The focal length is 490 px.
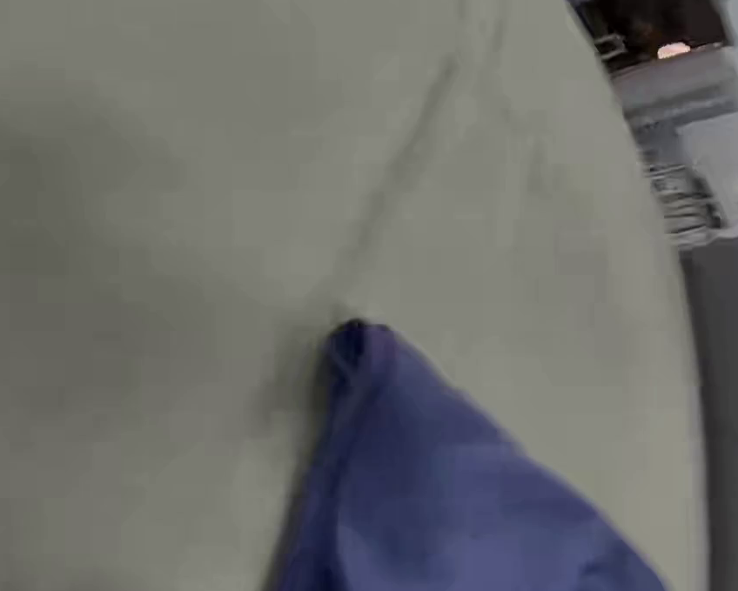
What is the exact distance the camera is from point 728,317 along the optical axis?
121.2 centimetres

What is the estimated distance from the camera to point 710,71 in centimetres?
516.5

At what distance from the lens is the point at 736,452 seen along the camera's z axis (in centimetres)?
97.3

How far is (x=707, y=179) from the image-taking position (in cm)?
690.6

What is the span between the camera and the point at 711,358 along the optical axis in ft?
3.849

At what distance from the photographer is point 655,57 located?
614.6 cm

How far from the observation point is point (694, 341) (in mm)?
1242

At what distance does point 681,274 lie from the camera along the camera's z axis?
4.634ft
